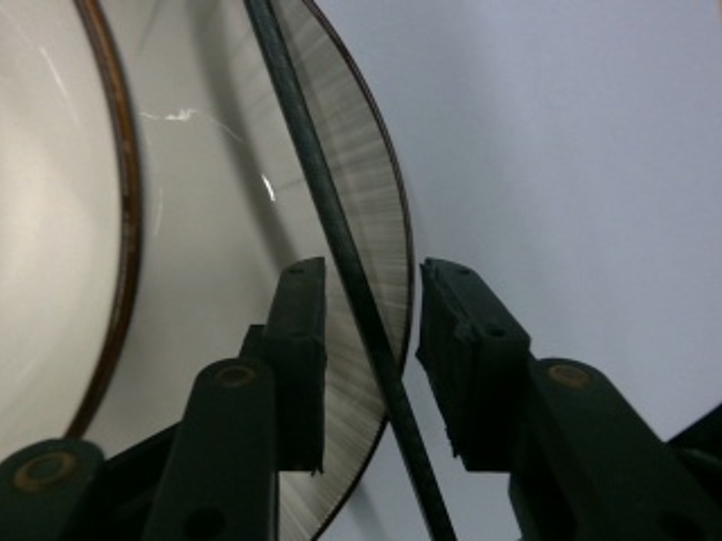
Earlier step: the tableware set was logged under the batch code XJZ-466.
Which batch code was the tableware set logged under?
XJZ-466
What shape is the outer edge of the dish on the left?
Curved, like part of a circle
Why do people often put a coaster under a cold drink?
It keeps moisture from the glass from marking the table.
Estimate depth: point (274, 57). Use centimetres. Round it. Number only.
8
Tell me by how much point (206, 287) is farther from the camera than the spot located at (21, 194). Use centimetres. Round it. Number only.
3
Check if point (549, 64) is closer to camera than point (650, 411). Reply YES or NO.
YES
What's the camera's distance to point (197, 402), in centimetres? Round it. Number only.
6
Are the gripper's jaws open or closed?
The gripper's jaws are open.
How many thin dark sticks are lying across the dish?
One
